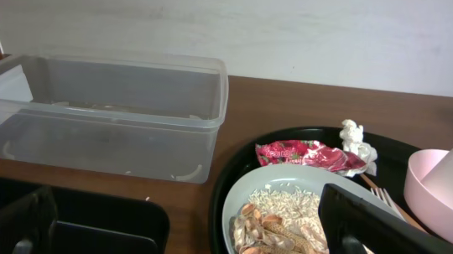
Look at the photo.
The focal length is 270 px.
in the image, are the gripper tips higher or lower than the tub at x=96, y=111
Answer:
The gripper tips are lower in the image.
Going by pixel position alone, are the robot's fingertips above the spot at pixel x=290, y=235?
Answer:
Yes.
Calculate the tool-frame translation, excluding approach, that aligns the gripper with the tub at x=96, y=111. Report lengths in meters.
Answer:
It's 0.097 m to the left and 0.060 m down.
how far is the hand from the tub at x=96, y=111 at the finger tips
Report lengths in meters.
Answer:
Close to 0.213 m.
